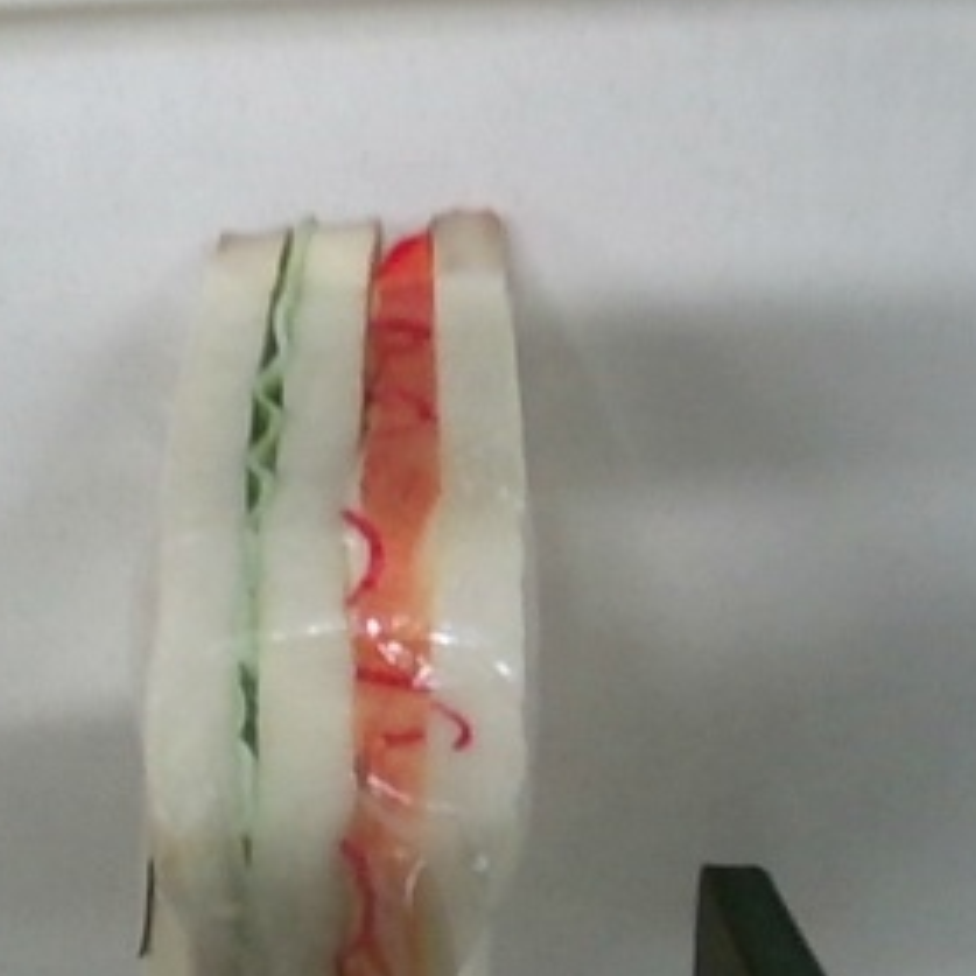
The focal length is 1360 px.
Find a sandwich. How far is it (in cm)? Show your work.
Position in the image: (341, 746)
Endpoints: (140, 734), (528, 747)
Size in pixels = √((528 - 140)² + (747 - 734)²) = 388 px
True size ≈ 4.5 cm
Distance = focal length · true size / size in pixels = 1360 · 4.5 / 388 = 15.8 cm
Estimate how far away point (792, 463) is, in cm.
22.9
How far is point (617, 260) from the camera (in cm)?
22.2
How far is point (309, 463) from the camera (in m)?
0.181
